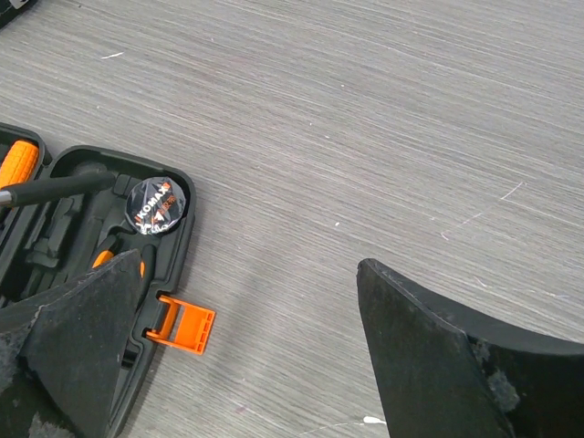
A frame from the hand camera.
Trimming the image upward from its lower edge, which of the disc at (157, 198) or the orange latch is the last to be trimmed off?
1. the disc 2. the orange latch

1.

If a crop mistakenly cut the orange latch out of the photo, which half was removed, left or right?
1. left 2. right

1.

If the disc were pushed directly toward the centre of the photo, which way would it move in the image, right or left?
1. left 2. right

2.

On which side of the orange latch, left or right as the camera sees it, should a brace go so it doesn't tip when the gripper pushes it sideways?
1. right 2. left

2.

